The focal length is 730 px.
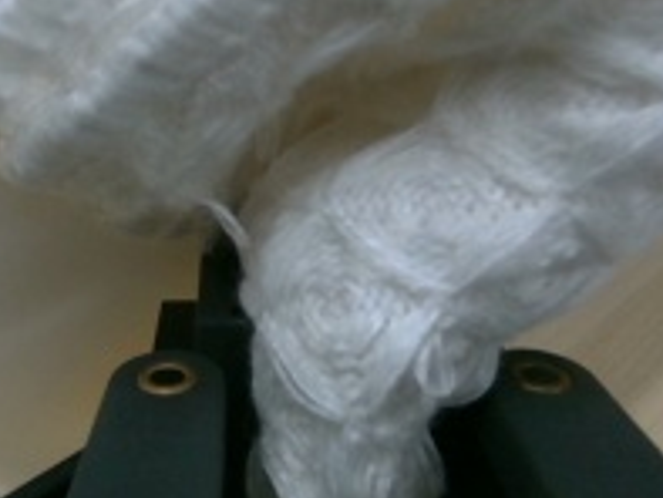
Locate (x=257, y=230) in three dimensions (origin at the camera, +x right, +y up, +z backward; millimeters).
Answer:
(-8, 2, -77)

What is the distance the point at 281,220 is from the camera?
7.4cm

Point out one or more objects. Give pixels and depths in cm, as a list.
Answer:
- cloth [412, 223]: 6.8 cm

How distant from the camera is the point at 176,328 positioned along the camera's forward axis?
0.293ft

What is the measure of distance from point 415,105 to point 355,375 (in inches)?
1.03

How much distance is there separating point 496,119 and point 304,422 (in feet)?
0.11

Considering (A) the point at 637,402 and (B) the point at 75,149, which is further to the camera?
(A) the point at 637,402

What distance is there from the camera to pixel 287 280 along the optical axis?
7.2cm

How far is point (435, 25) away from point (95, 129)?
0.03m

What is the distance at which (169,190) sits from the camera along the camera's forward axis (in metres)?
0.08

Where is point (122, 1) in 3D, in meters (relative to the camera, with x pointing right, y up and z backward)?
(-0.019, 0.022, -0.063)

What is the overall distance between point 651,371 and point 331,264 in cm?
17.3

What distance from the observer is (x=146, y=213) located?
3.15 inches

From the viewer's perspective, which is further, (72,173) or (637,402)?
(637,402)

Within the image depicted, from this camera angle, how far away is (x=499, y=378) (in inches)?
3.04

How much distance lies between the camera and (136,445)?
0.208 feet

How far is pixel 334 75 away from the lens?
69 mm
